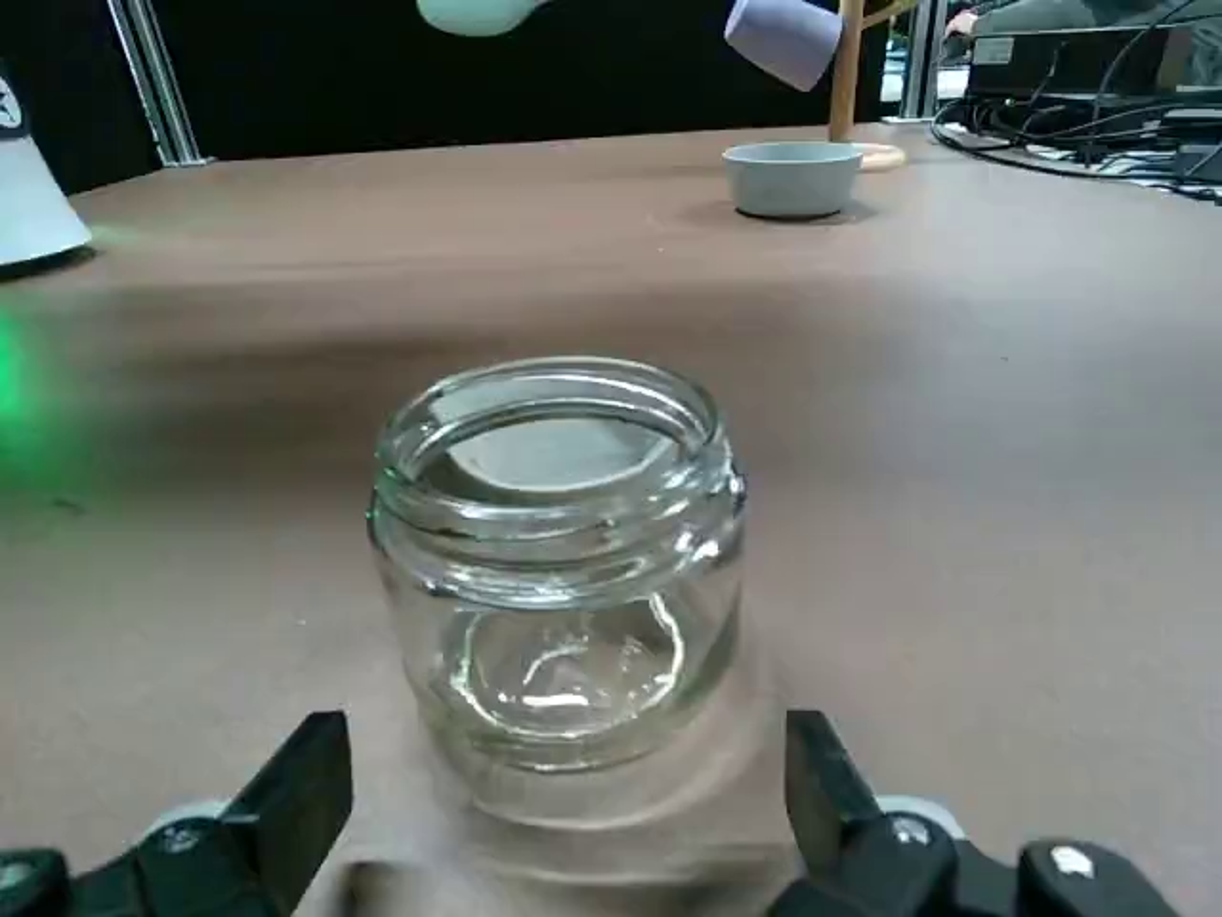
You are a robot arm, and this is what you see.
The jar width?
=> 10.2 cm
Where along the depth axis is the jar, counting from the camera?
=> 18.6 cm
